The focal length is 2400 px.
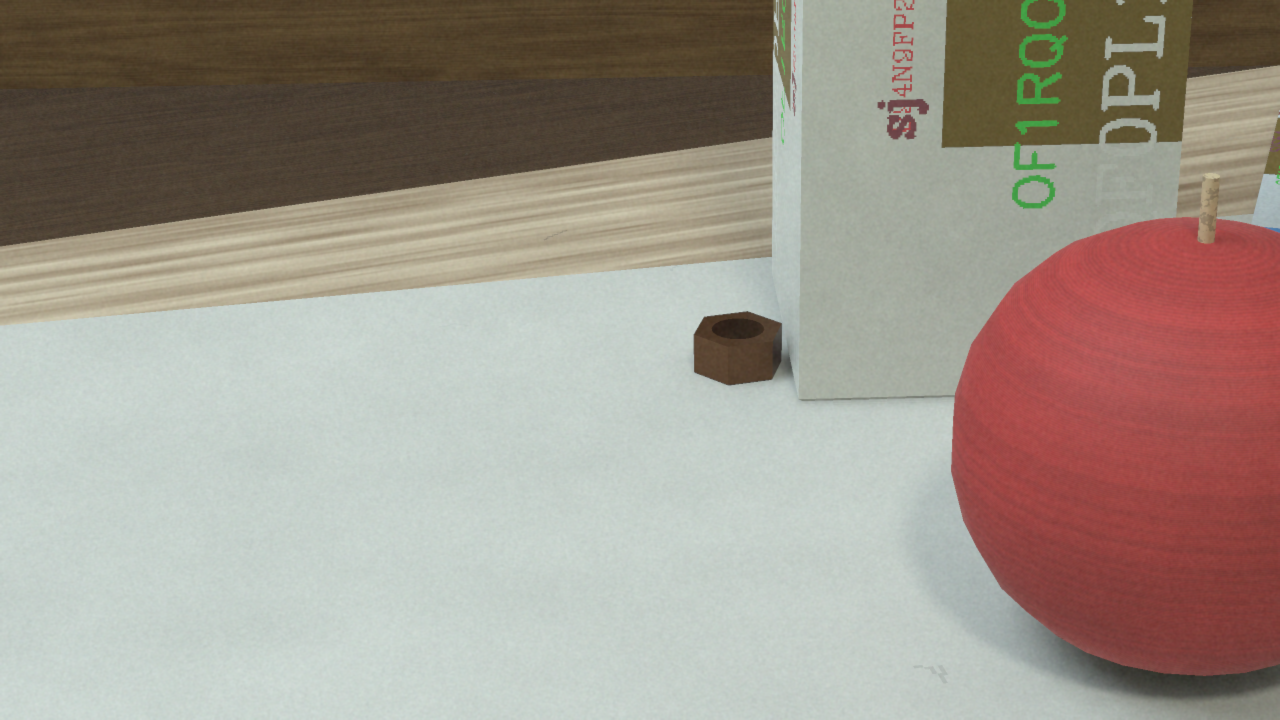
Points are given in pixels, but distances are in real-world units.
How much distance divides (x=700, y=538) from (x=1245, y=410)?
113 mm

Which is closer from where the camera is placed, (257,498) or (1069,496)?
(1069,496)

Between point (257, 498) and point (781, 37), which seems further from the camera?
point (781, 37)

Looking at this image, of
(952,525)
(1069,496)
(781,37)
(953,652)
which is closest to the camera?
(1069,496)

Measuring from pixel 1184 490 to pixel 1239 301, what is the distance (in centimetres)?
2.9

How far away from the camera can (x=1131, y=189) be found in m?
0.45

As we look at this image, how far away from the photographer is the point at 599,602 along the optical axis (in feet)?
1.30

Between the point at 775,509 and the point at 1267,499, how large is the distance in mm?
111

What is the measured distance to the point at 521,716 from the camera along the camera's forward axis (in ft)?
1.20

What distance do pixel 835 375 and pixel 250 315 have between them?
0.13m

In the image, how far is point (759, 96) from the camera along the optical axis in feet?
10.26

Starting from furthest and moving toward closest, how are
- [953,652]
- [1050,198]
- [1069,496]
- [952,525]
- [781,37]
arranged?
1. [781,37]
2. [1050,198]
3. [952,525]
4. [953,652]
5. [1069,496]

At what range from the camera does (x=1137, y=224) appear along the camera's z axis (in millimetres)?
369

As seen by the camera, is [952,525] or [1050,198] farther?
[1050,198]

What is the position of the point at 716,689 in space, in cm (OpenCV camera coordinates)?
(1.2, 5.1, 37.1)

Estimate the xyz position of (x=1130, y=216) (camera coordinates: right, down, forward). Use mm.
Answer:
(93, -27, 452)

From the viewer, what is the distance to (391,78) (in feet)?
10.53

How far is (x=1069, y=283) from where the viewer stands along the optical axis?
0.36 metres

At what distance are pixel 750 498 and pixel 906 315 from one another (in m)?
0.05

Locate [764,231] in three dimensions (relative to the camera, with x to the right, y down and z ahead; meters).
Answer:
(0.029, -0.030, 0.553)

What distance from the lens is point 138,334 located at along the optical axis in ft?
1.65

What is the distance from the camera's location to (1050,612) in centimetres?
35.9

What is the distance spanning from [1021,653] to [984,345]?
0.05 metres
